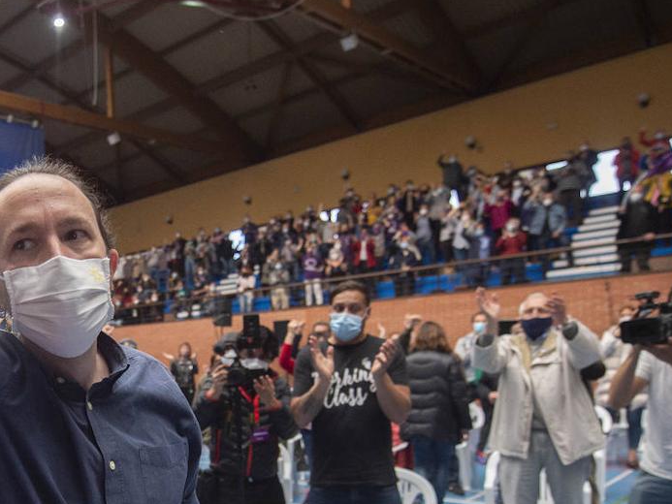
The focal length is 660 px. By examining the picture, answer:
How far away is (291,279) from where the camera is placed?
1537cm

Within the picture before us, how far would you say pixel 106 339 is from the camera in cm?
117

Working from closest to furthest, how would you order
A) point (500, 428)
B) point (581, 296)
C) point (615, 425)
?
point (500, 428) < point (615, 425) < point (581, 296)

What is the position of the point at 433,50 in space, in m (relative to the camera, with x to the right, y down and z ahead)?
(2.15, -4.53, 15.27)

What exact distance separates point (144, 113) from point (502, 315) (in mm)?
11581

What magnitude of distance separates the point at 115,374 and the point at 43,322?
0.48ft

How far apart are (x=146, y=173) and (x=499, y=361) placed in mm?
19720

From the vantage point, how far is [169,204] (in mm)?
21774

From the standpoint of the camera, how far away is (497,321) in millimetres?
4090

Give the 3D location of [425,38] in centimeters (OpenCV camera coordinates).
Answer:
(194, -476, 1508)

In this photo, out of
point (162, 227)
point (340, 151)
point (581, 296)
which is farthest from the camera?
point (162, 227)

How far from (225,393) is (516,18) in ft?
43.1

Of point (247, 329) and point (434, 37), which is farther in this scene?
point (434, 37)

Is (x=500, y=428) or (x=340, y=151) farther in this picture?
(x=340, y=151)

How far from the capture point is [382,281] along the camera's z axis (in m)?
13.9

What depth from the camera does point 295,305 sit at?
47.5 feet

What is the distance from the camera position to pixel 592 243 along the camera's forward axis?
1204 centimetres

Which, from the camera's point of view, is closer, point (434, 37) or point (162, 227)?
point (434, 37)

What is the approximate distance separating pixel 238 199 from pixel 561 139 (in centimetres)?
937

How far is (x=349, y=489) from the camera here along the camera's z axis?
3313 mm

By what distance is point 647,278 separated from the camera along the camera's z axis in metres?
10.7

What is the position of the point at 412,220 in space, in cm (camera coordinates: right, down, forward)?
(158, -66, 1427)

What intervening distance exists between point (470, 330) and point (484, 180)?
335 cm
